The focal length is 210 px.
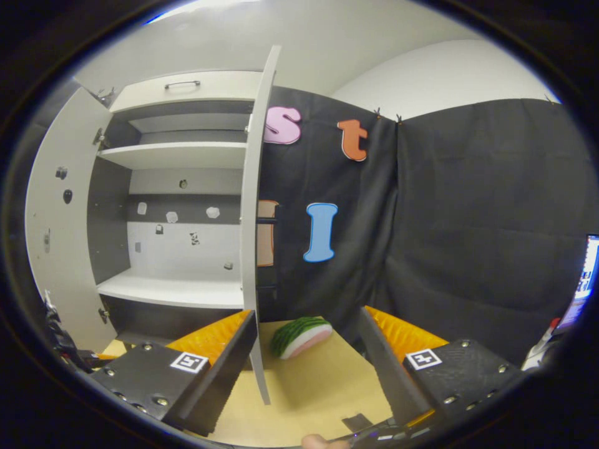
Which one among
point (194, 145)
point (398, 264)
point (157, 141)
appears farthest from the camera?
point (398, 264)

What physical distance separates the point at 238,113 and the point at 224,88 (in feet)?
0.369

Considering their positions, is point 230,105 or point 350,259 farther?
point 350,259

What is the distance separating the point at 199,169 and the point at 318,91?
7.047ft

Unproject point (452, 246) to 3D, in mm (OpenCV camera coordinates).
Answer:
(682, 108, 698)

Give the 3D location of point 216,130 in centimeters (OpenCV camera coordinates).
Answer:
(-31.4, -40.6, 63.4)

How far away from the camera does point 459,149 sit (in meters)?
0.648

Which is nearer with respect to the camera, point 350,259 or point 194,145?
point 194,145

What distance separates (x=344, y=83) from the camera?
5.601ft

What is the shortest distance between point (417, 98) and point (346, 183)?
3.255ft

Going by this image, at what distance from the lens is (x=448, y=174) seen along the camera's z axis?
2.364ft

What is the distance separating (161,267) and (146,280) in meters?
0.095

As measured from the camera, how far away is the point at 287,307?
3.024ft

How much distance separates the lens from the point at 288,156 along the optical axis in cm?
83.3

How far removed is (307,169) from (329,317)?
88.5 cm

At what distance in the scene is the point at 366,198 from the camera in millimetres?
954

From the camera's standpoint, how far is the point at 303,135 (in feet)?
2.751

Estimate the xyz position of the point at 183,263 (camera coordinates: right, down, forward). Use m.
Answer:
(-0.439, 0.164, 0.654)

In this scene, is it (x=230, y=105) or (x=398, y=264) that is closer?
(x=230, y=105)

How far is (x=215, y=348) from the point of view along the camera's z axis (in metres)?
0.085

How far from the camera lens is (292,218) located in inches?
34.31

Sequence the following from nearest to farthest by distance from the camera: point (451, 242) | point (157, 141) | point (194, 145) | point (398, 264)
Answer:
1. point (194, 145)
2. point (157, 141)
3. point (451, 242)
4. point (398, 264)

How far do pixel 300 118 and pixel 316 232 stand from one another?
0.621 m
